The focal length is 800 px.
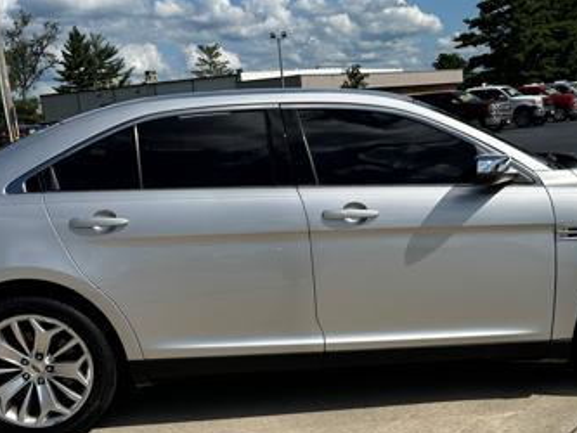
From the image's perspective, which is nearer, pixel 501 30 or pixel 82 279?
pixel 82 279

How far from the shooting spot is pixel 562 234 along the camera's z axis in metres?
3.78

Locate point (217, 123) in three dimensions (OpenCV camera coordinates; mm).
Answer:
(-338, -440, 3917)

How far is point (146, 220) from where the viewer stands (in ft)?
12.3

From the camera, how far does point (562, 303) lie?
3801 millimetres

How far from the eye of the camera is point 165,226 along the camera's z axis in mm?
3729

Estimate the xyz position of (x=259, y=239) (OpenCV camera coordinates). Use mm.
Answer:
(-134, 110, 3726)

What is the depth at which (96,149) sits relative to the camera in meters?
3.88

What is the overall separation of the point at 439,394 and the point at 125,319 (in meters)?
1.63

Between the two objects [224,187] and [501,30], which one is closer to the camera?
[224,187]

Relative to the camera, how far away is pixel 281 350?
12.4 ft

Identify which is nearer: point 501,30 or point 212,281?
point 212,281

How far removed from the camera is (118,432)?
395 centimetres

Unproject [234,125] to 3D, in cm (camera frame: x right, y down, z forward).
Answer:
(-25, -43, 392)

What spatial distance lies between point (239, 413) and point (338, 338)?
27.5 inches

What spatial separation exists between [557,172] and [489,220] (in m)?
0.46

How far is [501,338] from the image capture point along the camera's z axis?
12.5ft

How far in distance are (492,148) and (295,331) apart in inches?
51.5

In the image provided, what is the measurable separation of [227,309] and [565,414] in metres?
1.67

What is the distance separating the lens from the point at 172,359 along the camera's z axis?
380 cm

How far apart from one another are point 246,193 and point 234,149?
0.77 ft
